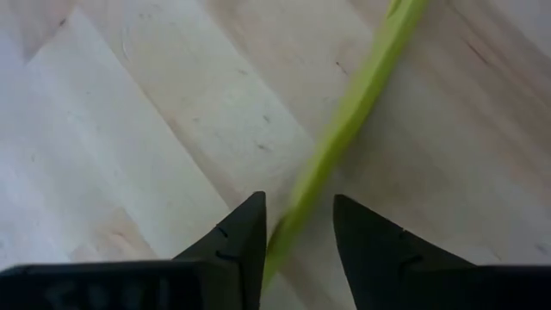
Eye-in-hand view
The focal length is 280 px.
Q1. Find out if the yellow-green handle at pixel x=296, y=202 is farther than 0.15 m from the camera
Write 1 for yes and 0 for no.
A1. 0

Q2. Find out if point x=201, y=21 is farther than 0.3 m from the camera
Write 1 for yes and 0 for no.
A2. 0

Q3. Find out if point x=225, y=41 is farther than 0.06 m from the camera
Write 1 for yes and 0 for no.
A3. 1

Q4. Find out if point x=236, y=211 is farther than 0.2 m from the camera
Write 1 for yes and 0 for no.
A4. 0

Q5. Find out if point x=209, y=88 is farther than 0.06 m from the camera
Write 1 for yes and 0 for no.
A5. 1

